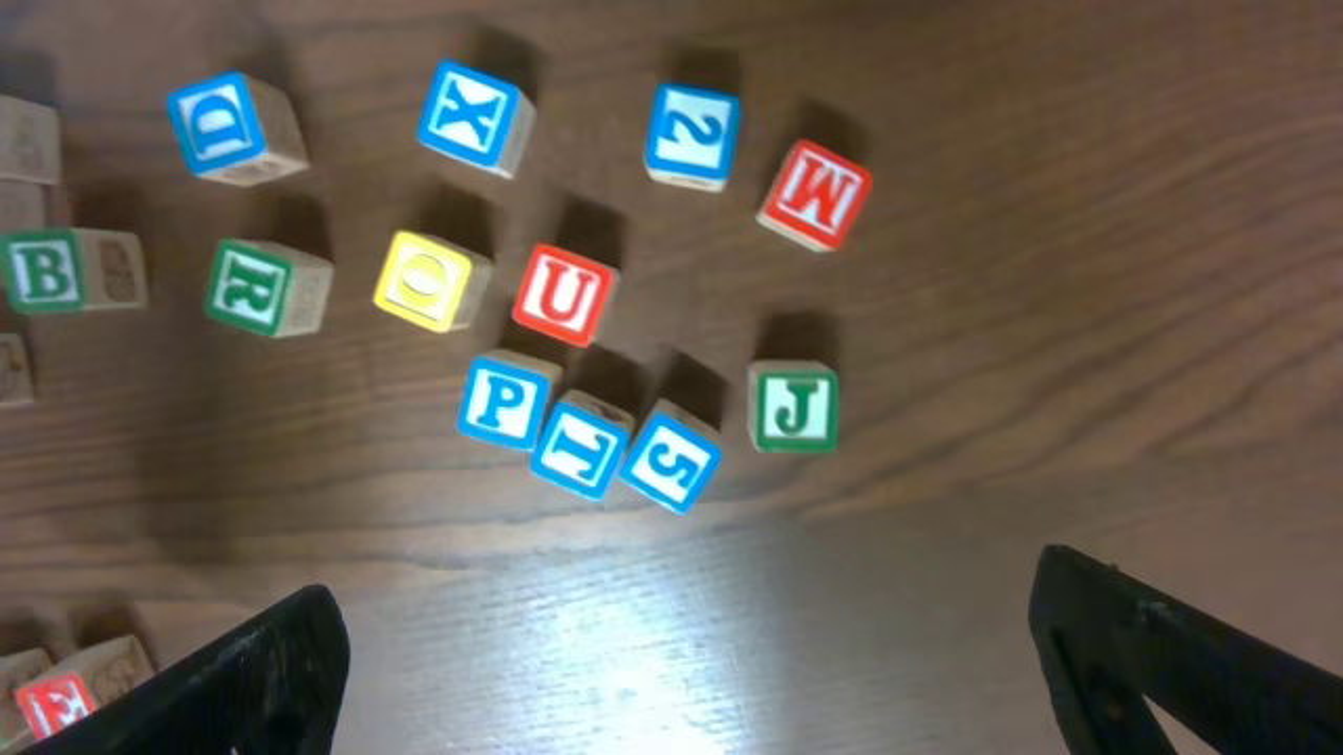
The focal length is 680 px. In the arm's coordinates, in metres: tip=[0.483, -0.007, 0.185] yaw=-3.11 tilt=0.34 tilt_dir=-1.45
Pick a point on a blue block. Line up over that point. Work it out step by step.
Blue block: at (674, 460)
Going straight down, the gripper lands at: (679, 428)
Error right in the picture: about -0.001 m
Error up in the picture: about -0.012 m
Picture right, in the arm's axes = (cos(yaw), sin(yaw)) = (cos(-3.11), sin(-3.11)) = (-1.000, -0.032)
Picture up, in the arm's axes = (-sin(yaw), cos(yaw)) = (0.032, -1.000)
Move = error right * picture right + error up * picture up = -0.001 * (-1.000, -0.032) + (-0.012) * (0.032, -1.000) = (0.001, 0.012) m
Target = tip + move = (0.483, -0.007) + (0.001, 0.012) = (0.484, 0.005) m
Distance to move = sqrt(0.001^2 + 0.012^2) = 0.012 m
Lined up to begin with (within 0.02 m)? 0.012 < 0.02, so yes
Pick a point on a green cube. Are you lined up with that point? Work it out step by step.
Green cube: at (794, 386)
Going straight down, the gripper lands at: (679, 428)
Error right in the picture: about 0.043 m
Error up in the picture: about 0.017 m
Picture right, in the arm's axes = (cos(yaw), sin(yaw)) = (cos(-3.11), sin(-3.11)) = (-1.000, -0.032)
Picture up, in the arm's axes = (-sin(yaw), cos(yaw)) = (0.032, -1.000)
Move = error right * picture right + error up * picture up = 0.043 * (-1.000, -0.032) + 0.017 * (0.032, -1.000) = (-0.042, -0.018) m
Target = tip + move = (0.483, -0.007) + (-0.042, -0.018) = (0.441, -0.025) m
Distance to move = sqrt((-0.042)^2 + (-0.018)^2) = 0.046 m
Lined up (within 0.02 m)? 0.046 >= 0.02, so no
